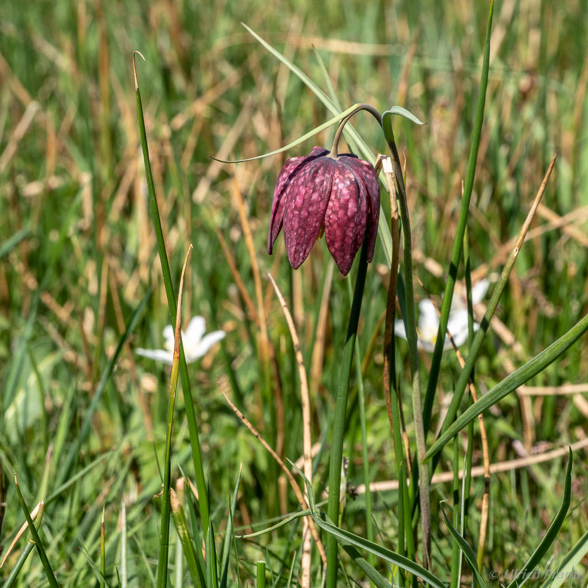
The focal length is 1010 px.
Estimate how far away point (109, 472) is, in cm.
40.6
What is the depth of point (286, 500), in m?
0.385
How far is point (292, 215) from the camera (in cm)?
25.6
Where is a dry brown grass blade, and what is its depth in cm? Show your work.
Position in the image: (392, 289)
Endpoints: (387, 158), (396, 456)
Size in the image = sqrt((396 - 387)^2 + (456 - 158)^2) = 298 px
True size: about 8.1 cm
Distance from the camera = focal length * true size / size in the image = 1010 * 8.1 / 298 = 27.5 cm
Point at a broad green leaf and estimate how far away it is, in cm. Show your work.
Position in the image: (349, 135)
Endpoints: (241, 22), (392, 259)
Size in the image = sqrt((392 - 241)^2 + (259 - 22)^2) = 281 px
True size: about 8.0 cm
Distance from the camera = focal length * true size / size in the image = 1010 * 8.0 / 281 = 28.8 cm
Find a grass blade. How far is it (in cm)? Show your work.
Position in the image: (172, 318)
Endpoints: (133, 56), (203, 533)
Size in the image = sqrt((203 - 133)^2 + (533 - 56)^2) = 482 px
True size: about 12.5 cm
Distance from the camera = focal length * true size / size in the image = 1010 * 12.5 / 482 = 26.2 cm
